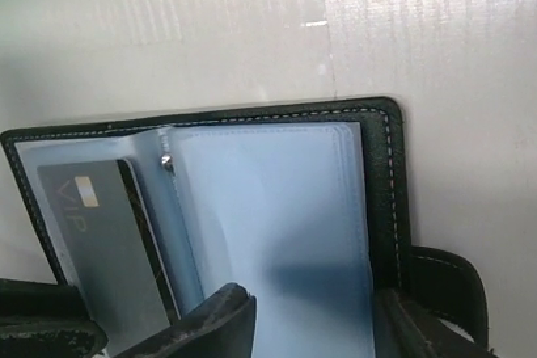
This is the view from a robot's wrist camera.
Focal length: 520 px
Input: Swiping the dark grey credit card at x=98, y=210 toward the gripper: left or right, from the camera's view?
Output: Right.
Input: As the wrist camera sees it, which direction, right or left, takes the gripper away from contact with the dark grey credit card at x=98, y=210?
Output: Right.
